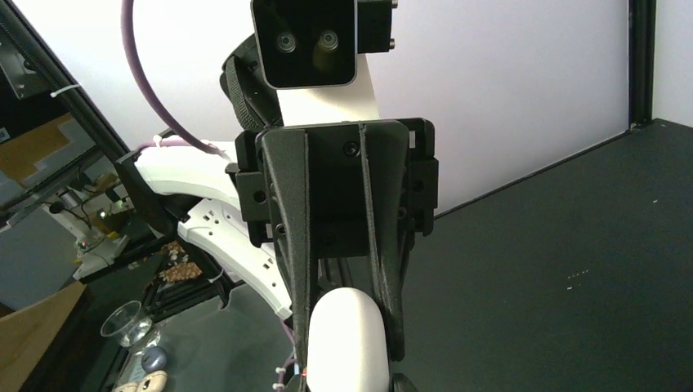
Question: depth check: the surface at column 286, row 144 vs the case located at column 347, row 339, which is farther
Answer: the surface at column 286, row 144

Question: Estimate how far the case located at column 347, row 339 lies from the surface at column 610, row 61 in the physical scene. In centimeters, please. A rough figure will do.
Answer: 89 cm

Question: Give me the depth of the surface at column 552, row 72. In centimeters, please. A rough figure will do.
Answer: 71 cm

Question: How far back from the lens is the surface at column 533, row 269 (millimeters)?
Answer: 554 mm

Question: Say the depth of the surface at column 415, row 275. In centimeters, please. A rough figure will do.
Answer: 64 cm

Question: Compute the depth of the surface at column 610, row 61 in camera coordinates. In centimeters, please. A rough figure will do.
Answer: 72 cm

